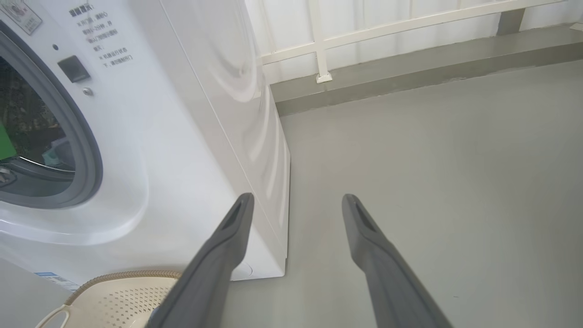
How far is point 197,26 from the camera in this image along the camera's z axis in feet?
0.803

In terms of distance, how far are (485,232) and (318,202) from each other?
33.8 cm

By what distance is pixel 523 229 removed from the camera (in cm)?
38.9

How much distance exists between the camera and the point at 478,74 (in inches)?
31.91

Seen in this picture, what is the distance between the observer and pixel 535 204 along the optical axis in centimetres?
41.5

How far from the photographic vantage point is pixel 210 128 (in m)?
0.244

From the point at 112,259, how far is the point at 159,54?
1.349 ft

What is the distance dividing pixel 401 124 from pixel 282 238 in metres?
0.528

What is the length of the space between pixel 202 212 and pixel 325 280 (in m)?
0.271

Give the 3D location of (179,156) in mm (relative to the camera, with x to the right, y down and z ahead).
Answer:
(-118, -5, 241)

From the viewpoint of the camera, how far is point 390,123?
0.731m

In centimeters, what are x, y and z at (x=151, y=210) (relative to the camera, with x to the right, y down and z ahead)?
(-18.7, 6.6, 30.3)

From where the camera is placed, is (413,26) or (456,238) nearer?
(456,238)

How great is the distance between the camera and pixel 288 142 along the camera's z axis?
801mm

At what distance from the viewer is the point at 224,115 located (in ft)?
0.912

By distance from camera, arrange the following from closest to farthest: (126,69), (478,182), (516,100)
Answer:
(126,69), (478,182), (516,100)

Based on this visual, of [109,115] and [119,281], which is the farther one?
[119,281]

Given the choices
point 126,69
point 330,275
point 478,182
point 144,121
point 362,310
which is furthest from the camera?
point 478,182

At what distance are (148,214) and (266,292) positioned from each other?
0.269 metres

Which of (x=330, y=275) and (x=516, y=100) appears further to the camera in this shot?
(x=516, y=100)

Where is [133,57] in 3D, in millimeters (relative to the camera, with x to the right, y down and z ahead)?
(-125, -83, 177)

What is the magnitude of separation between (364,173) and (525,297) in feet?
1.216

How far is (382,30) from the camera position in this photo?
848mm
